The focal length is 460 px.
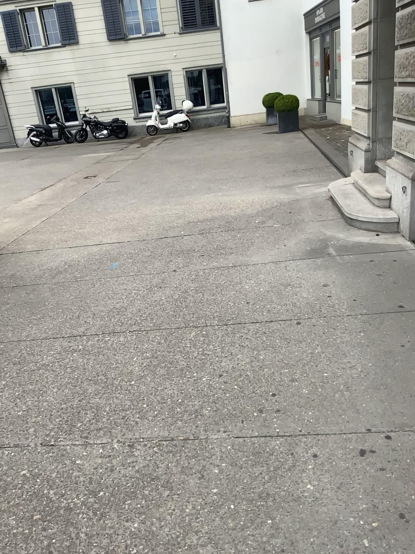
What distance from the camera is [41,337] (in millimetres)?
3387

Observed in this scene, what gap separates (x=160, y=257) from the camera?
4641 mm

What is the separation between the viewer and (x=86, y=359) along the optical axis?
3016 mm

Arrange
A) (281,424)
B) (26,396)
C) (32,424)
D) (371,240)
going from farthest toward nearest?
(371,240)
(26,396)
(32,424)
(281,424)

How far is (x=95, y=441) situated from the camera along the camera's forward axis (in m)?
2.29

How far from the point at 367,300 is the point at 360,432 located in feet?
4.33

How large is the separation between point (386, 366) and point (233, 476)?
111cm

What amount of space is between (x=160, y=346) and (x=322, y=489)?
58.4 inches

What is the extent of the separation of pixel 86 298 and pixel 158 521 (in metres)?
2.40

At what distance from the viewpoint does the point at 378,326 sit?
2.91 m

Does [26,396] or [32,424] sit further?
[26,396]

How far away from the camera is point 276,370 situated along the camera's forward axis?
2.64 metres

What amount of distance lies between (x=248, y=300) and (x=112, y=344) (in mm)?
1063

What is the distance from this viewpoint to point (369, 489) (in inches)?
71.8

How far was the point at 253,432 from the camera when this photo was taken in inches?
86.5

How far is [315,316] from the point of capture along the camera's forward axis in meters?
3.14

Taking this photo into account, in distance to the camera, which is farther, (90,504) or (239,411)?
(239,411)

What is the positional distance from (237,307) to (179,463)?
1.52 metres

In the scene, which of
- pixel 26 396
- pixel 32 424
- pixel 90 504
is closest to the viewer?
pixel 90 504

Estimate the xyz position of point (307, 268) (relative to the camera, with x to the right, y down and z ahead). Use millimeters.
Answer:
(853, -22, 3902)

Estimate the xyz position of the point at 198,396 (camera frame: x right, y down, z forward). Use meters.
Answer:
(-0.04, 0.69, 2.52)

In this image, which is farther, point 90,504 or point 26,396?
point 26,396

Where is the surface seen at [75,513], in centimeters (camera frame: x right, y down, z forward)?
(-54, 100, 191)
